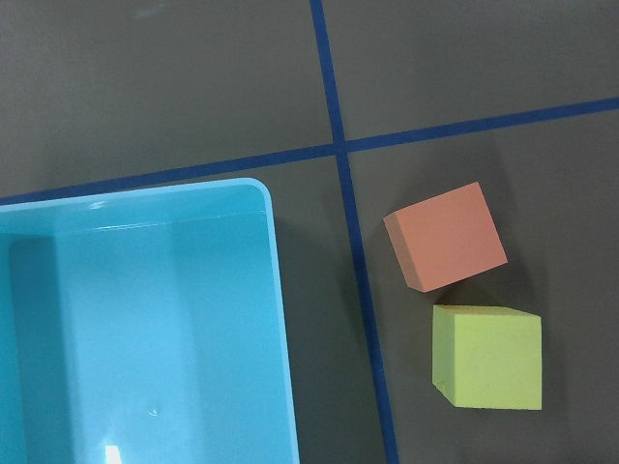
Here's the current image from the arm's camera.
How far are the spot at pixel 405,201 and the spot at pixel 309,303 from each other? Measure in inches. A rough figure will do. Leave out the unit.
5
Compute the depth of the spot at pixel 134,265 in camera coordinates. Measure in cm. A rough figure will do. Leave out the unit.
37
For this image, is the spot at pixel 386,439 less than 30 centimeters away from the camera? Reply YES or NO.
NO
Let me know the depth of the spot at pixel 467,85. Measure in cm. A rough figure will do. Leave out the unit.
38
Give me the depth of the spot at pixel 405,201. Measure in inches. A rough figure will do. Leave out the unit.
15
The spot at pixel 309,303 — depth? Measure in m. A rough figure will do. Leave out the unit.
0.37
